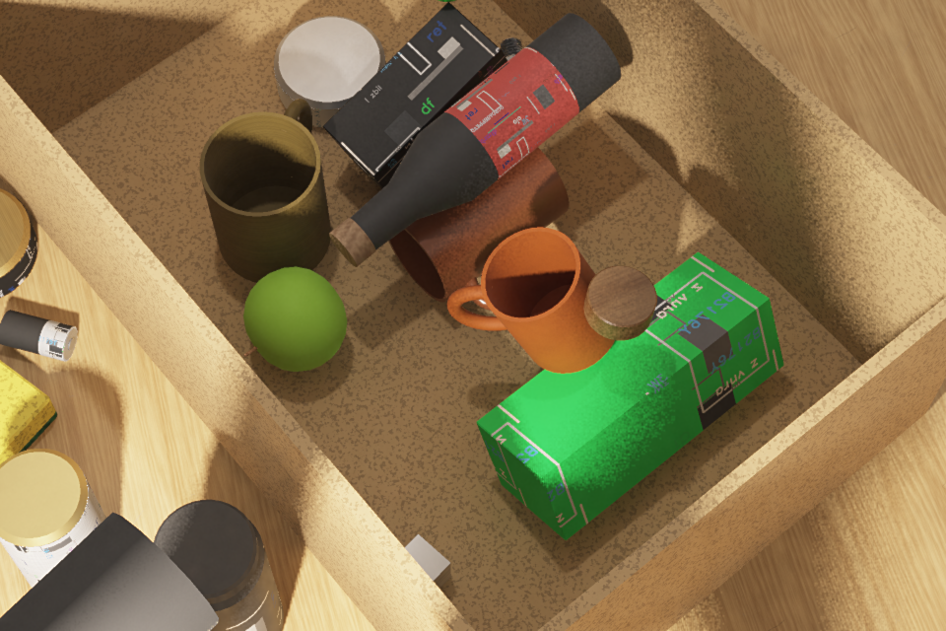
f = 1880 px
(1) How far off is the mug at (533, 290) from whoever took this picture, in m?
Solution: 1.29m
(2) Need depth of the battery at (37, 335) from the camera. [m]
Solution: 1.34m
(3) How far does the camera sit from the box at (634, 398), in m?
Solution: 1.24m
(4) In the actual world, the mug at (533, 290) is how far from the box at (634, 398), in m?
Solution: 0.11m
(5) Compute the depth of the bottle at (487, 133) in camera coordinates. [m]
Solution: 1.29m
(6) I need to know: is the point at (484, 247) over 0.73m from the camera? Answer yes or no.
Solution: Yes
